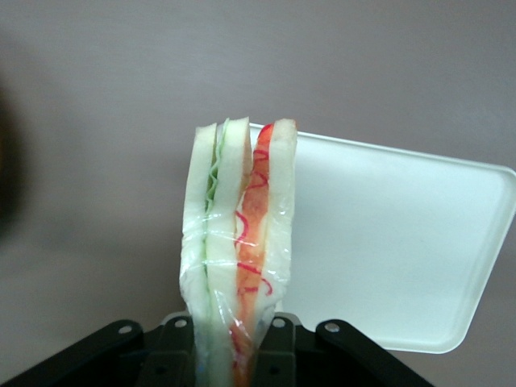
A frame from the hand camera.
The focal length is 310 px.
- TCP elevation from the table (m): 0.206
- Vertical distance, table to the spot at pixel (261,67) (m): 0.000
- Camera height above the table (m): 0.351
